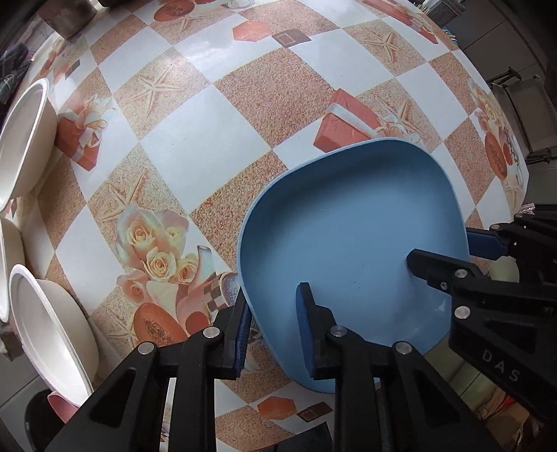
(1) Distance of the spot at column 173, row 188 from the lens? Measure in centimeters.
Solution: I'd say 13.9 centimeters.
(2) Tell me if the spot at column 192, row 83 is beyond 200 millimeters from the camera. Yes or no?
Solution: No.
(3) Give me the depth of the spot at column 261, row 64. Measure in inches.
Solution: I'd say 5.5 inches.
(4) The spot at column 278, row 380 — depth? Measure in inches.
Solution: Estimated at 5.7 inches.
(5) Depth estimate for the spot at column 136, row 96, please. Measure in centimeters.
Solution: 13.4 centimeters or so.
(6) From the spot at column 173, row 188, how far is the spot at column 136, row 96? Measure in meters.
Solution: About 0.100 meters.
